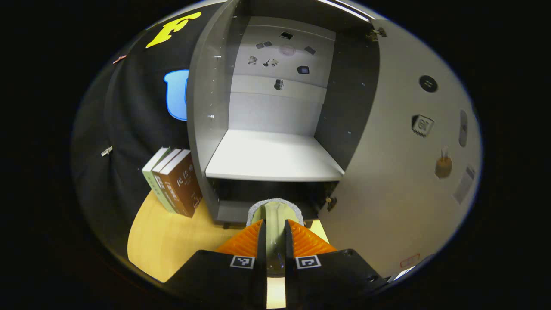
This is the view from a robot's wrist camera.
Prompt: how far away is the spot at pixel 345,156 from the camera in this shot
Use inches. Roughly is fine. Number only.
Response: 13

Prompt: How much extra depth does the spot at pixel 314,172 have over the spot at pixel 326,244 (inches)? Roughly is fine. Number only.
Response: 9

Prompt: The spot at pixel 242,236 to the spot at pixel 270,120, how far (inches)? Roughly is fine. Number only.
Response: 19

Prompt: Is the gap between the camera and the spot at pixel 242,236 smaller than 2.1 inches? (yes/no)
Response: no

